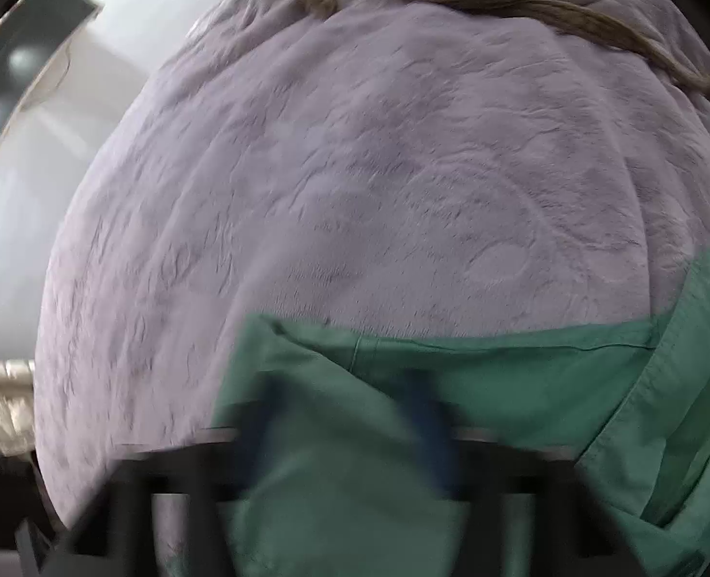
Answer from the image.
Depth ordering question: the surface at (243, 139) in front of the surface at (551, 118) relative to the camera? No.
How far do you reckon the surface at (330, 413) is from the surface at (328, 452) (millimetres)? Roughly 17 mm.
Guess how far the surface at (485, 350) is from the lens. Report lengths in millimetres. Roughly 107 mm.
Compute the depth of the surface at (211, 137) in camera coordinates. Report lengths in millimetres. Roughly 209 mm.
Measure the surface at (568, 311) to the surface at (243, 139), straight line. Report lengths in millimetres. Roughly 229 mm.
